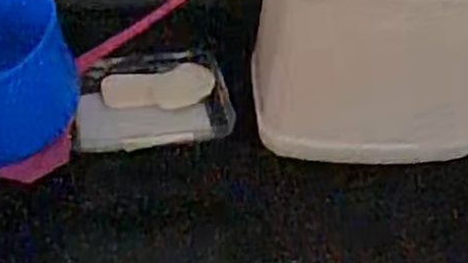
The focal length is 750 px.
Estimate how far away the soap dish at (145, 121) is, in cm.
54.5
